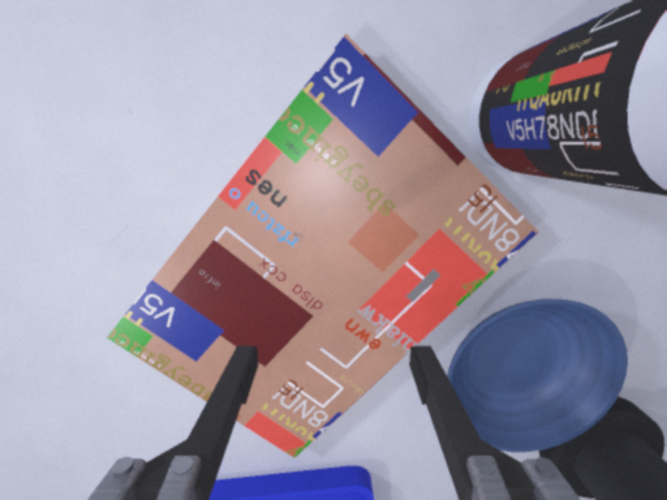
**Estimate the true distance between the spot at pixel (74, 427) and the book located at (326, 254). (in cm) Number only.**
25.1

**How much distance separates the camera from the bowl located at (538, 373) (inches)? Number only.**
10.3

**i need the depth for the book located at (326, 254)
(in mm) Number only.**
218

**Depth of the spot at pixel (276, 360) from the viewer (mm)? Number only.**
240

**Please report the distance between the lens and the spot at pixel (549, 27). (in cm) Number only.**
19.7

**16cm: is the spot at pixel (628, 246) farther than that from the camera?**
yes

